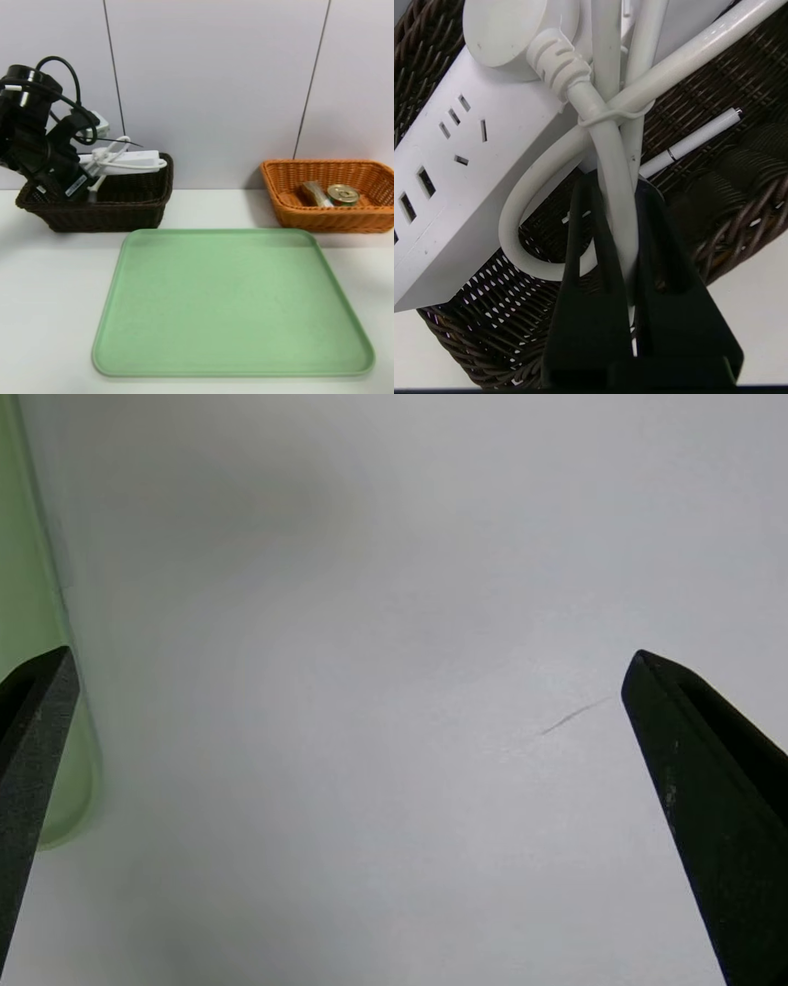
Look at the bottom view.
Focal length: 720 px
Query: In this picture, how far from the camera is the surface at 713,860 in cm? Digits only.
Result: 10.0
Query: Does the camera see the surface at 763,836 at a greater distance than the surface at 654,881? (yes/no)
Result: no
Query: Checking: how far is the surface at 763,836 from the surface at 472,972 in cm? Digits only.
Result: 26.6
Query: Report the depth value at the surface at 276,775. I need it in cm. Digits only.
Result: 30.8
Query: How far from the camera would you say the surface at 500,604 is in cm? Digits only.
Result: 30.2
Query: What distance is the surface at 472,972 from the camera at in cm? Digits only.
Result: 33.0
